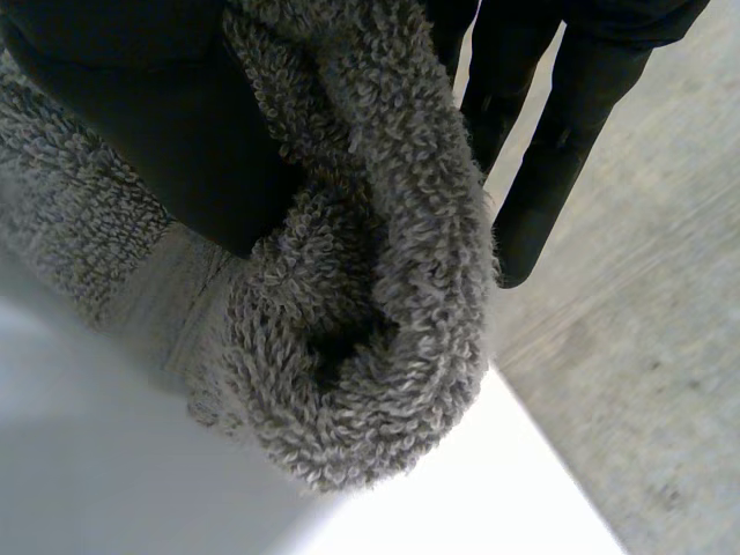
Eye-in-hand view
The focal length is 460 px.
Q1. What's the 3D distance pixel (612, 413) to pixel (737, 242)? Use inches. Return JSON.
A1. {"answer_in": 9.2}

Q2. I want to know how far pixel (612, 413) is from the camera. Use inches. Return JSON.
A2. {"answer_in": 20.5}

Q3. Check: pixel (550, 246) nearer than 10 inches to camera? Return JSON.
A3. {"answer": false}

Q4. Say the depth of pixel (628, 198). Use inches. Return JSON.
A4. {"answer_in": 22.2}

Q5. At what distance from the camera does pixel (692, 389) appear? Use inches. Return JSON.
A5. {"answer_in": 19.2}

